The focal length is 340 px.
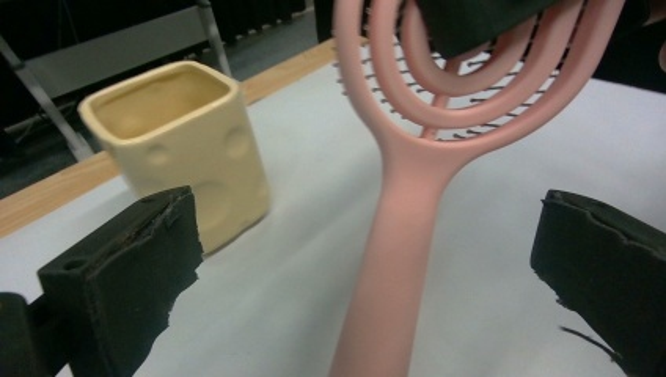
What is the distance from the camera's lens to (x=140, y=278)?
0.062 m

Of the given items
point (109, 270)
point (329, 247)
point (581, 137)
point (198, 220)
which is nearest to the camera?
point (109, 270)

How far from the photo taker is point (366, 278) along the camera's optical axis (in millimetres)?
109

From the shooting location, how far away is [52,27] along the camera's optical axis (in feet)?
4.229

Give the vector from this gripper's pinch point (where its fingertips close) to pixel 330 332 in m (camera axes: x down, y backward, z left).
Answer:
(0.081, -0.096, 0.011)

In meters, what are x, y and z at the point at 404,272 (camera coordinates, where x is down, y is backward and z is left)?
(0.026, -0.106, -0.022)

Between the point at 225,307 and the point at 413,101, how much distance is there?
0.636ft

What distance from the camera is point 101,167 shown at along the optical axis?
37.6 cm

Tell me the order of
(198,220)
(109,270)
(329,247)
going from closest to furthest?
(109,270) < (198,220) < (329,247)

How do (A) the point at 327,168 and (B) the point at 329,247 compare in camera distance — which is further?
(A) the point at 327,168

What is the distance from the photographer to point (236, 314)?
0.731ft

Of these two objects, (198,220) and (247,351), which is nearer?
(247,351)

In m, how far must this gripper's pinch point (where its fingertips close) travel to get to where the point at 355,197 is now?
0.178

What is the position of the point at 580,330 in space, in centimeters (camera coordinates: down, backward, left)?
(8.3, -19.9, -14.5)

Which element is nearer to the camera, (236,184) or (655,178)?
(236,184)

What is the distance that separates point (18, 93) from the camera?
1272 millimetres

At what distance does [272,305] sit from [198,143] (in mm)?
114

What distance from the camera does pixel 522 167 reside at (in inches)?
11.85

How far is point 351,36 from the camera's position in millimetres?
89

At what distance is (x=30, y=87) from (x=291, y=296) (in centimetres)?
158.7

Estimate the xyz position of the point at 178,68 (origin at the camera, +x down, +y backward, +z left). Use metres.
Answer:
(-0.087, -0.244, 0.111)

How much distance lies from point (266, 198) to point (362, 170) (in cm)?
9.4

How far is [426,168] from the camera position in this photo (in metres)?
0.101

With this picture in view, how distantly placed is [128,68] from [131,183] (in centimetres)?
159.0

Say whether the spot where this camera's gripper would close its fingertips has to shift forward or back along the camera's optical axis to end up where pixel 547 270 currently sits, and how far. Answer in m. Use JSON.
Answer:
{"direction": "back", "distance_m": 0.026}

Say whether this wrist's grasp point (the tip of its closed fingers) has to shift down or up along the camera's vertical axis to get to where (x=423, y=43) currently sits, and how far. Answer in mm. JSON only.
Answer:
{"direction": "up", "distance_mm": 46}

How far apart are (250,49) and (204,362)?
6.807 ft
